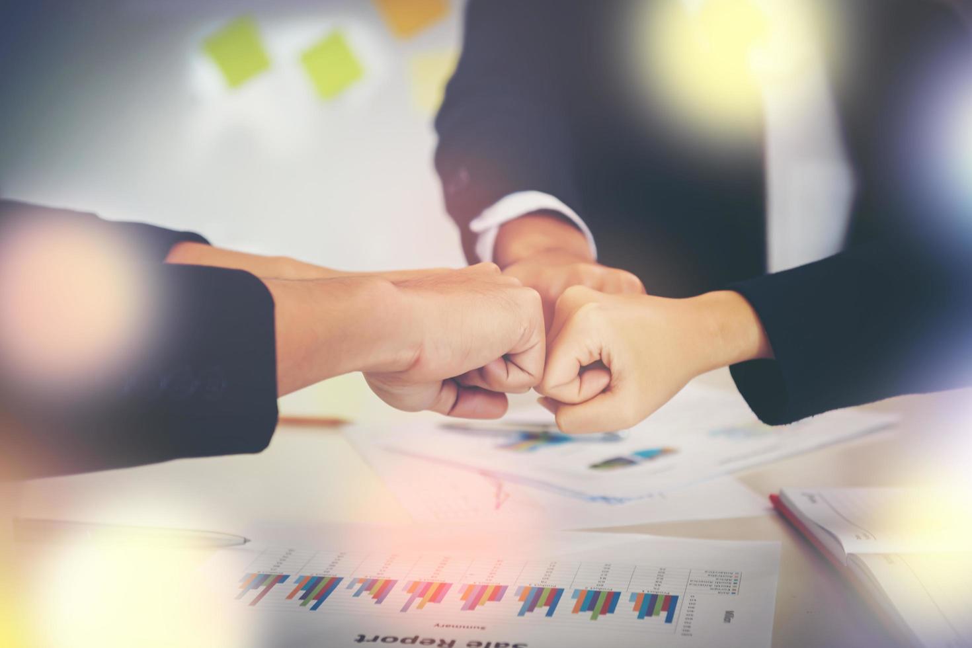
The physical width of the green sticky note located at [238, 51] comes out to 0.07 meters.
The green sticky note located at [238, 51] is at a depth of 1.49 meters.
